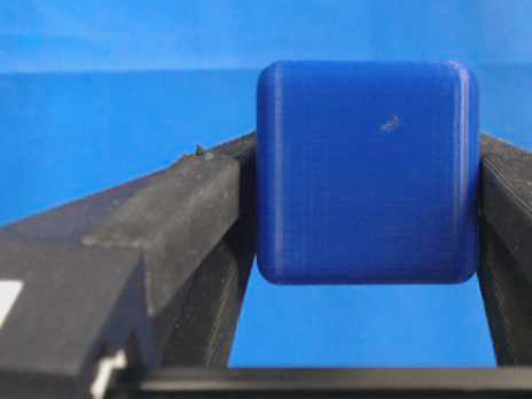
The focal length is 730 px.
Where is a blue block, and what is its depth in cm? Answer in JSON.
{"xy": [367, 173], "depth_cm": 13.5}
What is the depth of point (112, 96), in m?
0.378
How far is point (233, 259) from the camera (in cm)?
14.0
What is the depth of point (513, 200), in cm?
11.8
